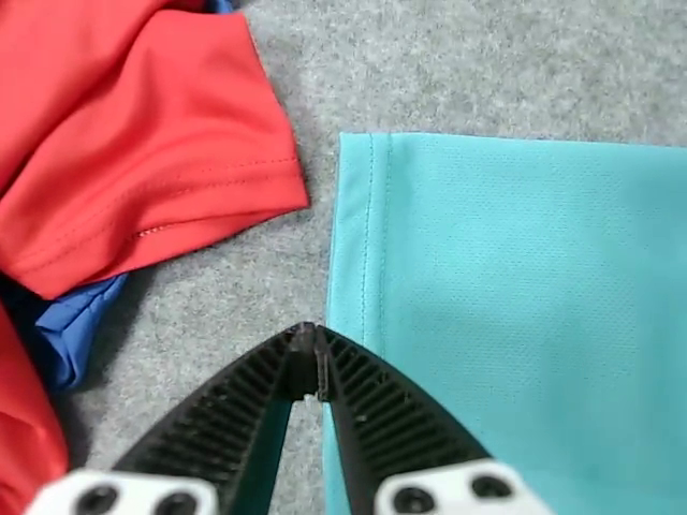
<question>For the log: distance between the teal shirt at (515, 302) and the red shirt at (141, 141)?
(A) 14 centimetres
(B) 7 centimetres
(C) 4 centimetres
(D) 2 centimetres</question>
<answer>A</answer>
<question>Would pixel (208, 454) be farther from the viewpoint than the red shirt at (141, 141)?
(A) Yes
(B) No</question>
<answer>B</answer>
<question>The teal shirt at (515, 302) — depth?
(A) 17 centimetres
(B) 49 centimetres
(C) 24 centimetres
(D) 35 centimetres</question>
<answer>A</answer>
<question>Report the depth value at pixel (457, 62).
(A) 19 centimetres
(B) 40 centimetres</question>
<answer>A</answer>
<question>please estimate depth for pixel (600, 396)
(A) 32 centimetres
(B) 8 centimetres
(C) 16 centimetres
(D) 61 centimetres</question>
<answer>C</answer>
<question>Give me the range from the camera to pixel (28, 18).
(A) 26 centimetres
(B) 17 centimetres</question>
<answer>B</answer>
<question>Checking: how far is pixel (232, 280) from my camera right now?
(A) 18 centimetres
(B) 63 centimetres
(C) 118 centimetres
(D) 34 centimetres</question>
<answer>A</answer>
